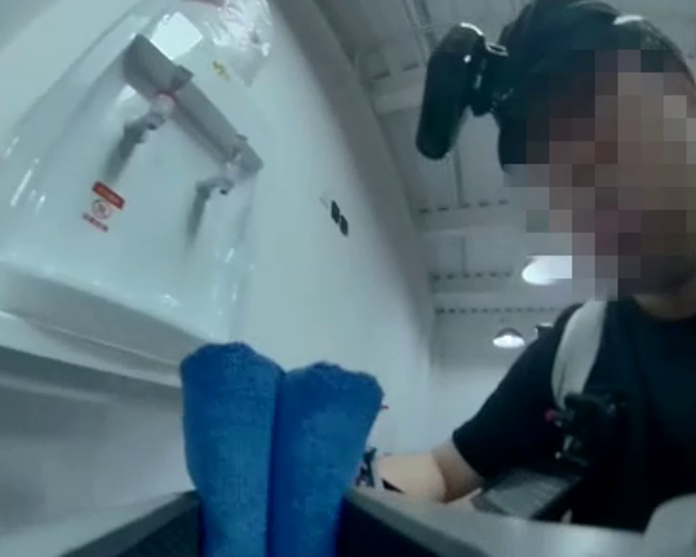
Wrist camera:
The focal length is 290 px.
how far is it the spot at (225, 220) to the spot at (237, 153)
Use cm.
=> 8.9
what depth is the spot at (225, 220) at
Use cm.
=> 37.4
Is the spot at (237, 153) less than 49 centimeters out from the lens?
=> yes
